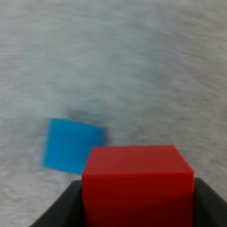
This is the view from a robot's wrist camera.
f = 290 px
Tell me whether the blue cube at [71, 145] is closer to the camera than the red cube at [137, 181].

No.

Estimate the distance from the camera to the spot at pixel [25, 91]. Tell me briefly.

About 27.2 cm from the camera.

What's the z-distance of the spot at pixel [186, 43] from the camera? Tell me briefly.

25.7 cm from the camera.

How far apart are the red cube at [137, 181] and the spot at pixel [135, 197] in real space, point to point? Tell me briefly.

I get 0.6 cm.

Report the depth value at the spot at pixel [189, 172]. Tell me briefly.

About 9.6 cm.

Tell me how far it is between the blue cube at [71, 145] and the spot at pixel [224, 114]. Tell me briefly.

I get 13.5 cm.

